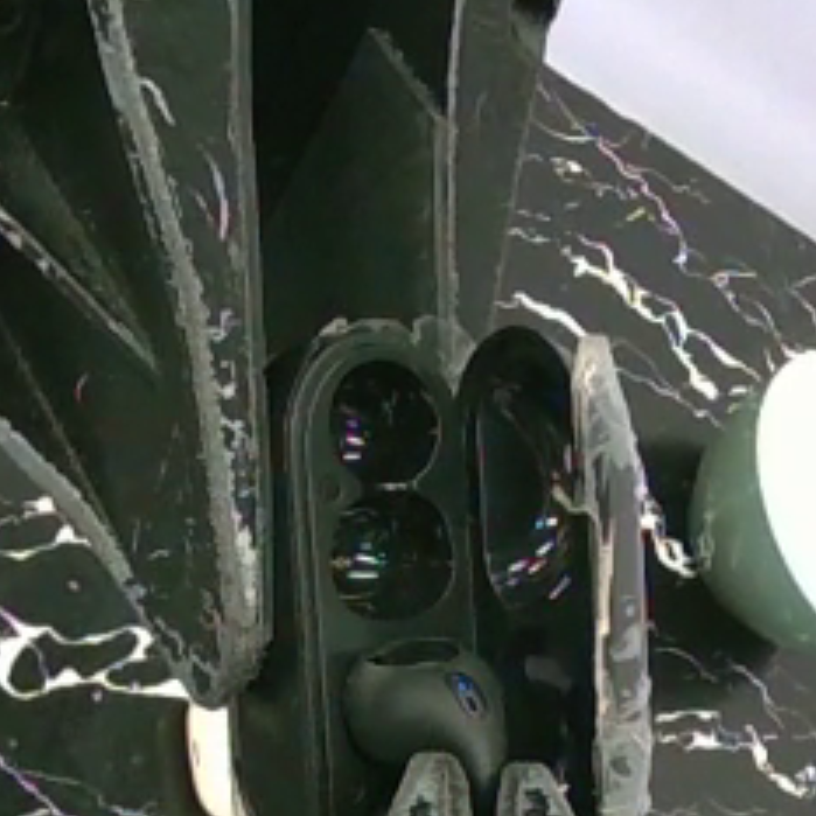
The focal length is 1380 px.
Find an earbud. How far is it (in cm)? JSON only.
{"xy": [422, 698], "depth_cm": 14.6}
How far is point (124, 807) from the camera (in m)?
0.467
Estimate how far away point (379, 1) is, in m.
0.168
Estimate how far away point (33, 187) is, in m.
0.158
